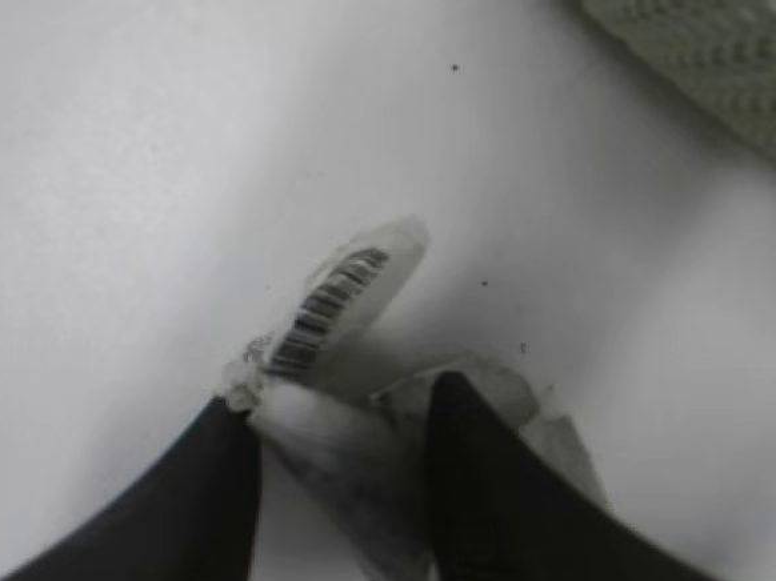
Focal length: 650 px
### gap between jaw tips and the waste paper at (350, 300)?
approximately 0.028 m

